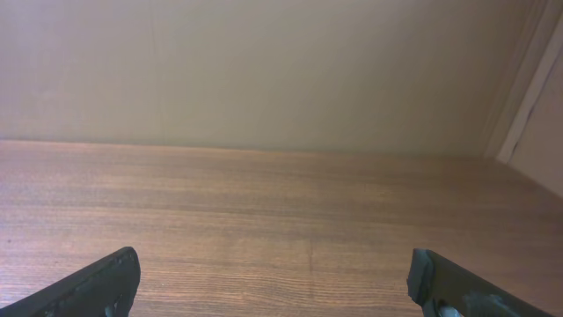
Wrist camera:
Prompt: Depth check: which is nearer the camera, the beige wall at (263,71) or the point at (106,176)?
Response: point at (106,176)

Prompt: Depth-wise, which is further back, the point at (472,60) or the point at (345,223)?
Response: point at (472,60)

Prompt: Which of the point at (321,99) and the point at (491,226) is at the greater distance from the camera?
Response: point at (321,99)

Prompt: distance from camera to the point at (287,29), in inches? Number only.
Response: 21.4

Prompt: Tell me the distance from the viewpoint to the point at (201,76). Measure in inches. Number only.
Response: 22.6

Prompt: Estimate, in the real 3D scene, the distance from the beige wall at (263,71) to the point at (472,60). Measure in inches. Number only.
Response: 16.8

